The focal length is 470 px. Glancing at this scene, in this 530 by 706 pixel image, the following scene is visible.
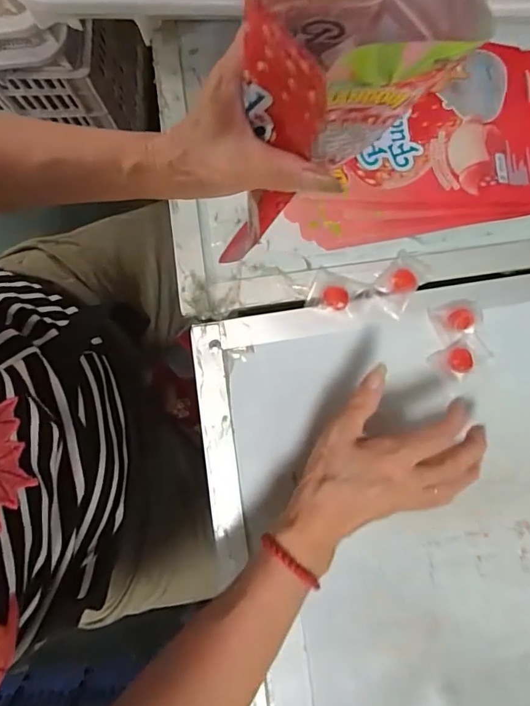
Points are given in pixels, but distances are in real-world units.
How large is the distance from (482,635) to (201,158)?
439 mm

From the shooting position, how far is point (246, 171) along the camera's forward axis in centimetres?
22.1

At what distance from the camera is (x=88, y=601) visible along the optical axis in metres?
0.44

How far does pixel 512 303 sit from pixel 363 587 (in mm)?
275

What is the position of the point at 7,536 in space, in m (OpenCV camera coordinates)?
(-0.132, 0.088, 0.262)

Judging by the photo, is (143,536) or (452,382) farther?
(143,536)

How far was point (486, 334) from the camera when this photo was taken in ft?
1.36

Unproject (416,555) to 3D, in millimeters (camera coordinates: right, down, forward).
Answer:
(126, 159, 428)

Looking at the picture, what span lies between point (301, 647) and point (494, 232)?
0.38 m

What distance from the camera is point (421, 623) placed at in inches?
17.12

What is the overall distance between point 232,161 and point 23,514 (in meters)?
0.22

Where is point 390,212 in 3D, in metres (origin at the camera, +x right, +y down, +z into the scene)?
(0.111, -0.128, 0.396)

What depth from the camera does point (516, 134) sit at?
1.318 feet

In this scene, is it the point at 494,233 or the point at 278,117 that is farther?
the point at 494,233

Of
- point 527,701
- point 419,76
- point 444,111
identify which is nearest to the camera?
point 419,76

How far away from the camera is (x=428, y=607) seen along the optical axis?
433 mm

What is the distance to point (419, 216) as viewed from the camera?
0.40 m

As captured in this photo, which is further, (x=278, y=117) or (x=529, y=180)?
(x=529, y=180)

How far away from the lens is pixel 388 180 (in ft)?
1.28

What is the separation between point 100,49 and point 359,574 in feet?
2.88

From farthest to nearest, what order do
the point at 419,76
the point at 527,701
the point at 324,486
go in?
1. the point at 527,701
2. the point at 324,486
3. the point at 419,76

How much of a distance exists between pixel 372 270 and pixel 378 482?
17.5cm

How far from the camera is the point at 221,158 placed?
227 mm
